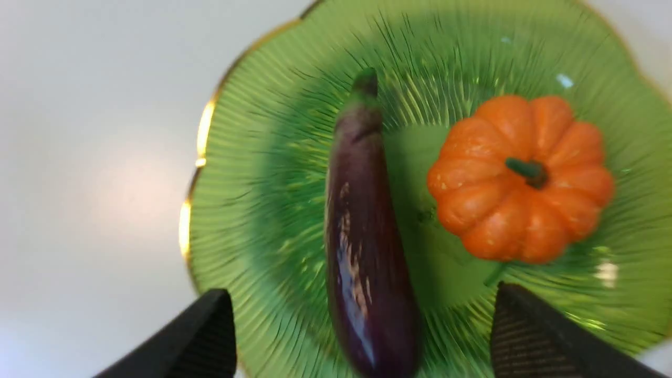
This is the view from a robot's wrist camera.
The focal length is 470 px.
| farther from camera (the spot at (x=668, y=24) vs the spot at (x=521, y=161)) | spot at (x=668, y=24) |
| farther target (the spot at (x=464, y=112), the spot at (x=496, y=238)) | spot at (x=464, y=112) |
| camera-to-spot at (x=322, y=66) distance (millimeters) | 257 |
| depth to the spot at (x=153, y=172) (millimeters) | 261 |
